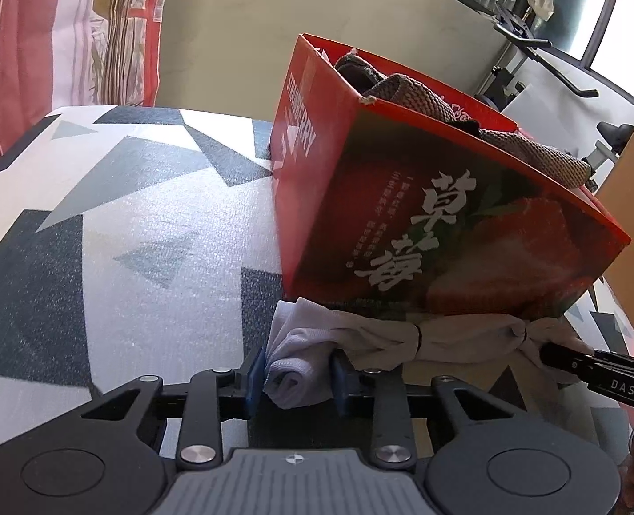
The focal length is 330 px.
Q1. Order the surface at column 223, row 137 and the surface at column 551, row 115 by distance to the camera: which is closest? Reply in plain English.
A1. The surface at column 223, row 137 is closest.

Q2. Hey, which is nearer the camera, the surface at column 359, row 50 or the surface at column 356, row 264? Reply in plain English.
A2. That's the surface at column 356, row 264.

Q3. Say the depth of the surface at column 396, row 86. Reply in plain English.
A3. It's about 18.1 centimeters away.

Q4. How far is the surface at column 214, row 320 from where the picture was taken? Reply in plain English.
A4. Depth: 17.8 centimeters.

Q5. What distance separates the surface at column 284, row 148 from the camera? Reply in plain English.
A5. 26.5 centimeters or so.

